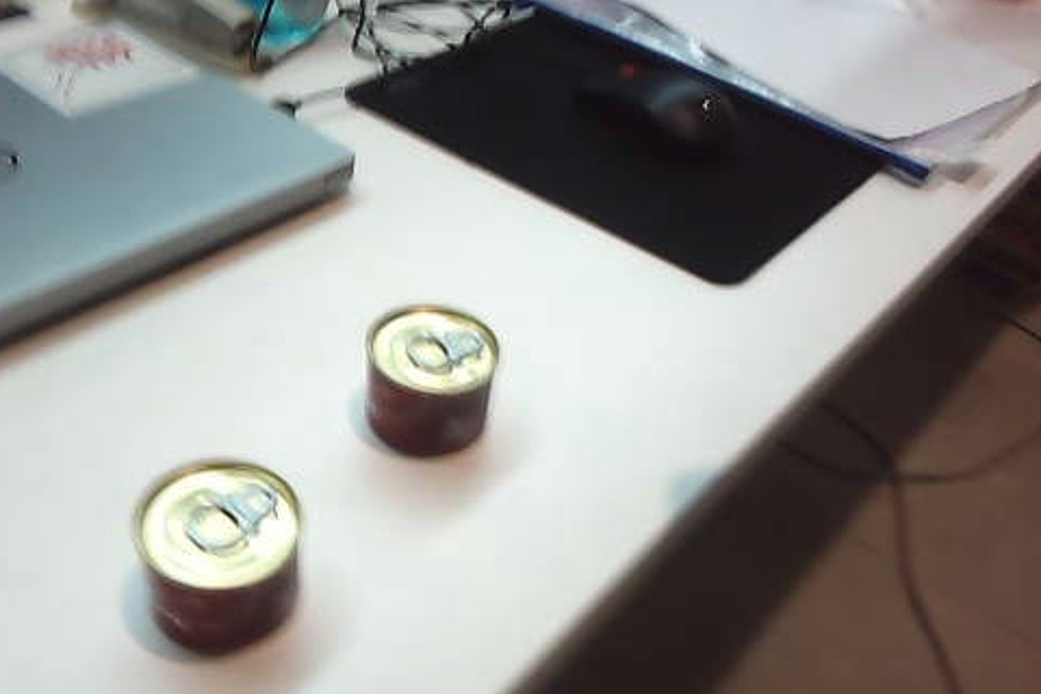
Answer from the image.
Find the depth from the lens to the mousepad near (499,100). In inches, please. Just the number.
25.1
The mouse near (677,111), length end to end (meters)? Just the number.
0.098
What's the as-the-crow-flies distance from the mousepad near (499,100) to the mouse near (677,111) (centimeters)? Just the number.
11.5
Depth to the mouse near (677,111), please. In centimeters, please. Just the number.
58.8
